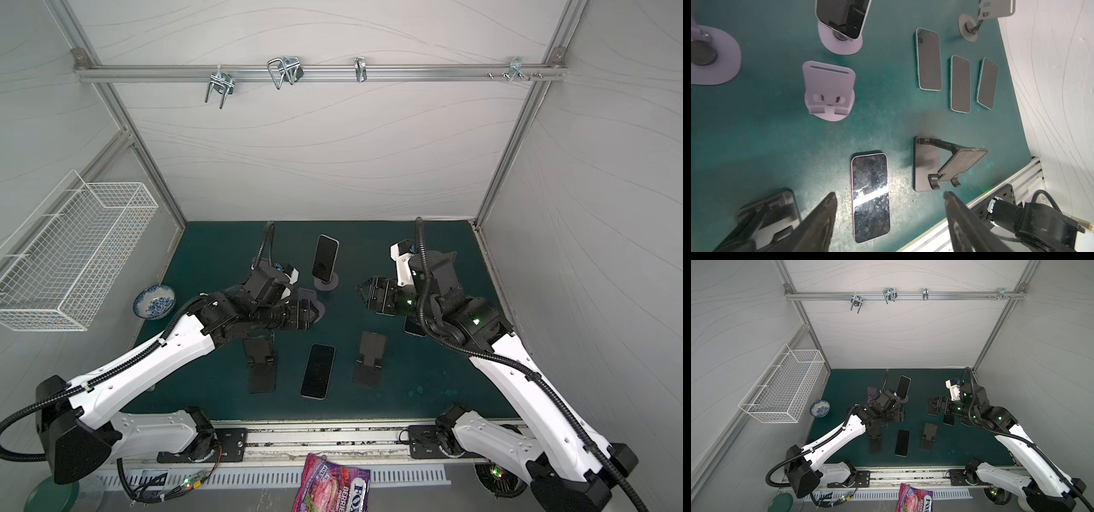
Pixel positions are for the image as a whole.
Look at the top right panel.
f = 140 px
Input: Please find the distance between the pink-edged phone at column 871, row 202 and the gripper's fingertips.
Output: 20.7 centimeters
